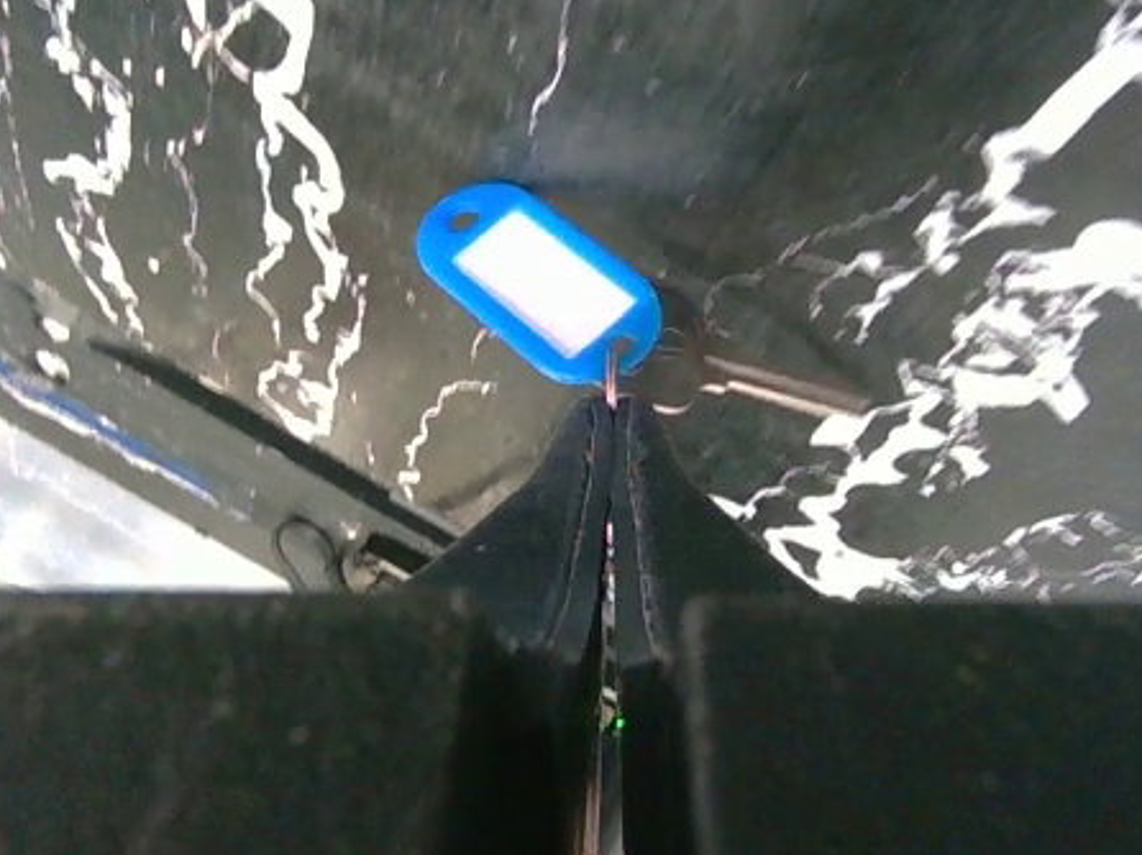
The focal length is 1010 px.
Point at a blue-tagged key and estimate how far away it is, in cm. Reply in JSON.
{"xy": [523, 270], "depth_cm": 16.4}
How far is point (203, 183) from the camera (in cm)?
21.6
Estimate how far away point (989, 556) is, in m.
0.20
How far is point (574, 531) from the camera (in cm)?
9.3
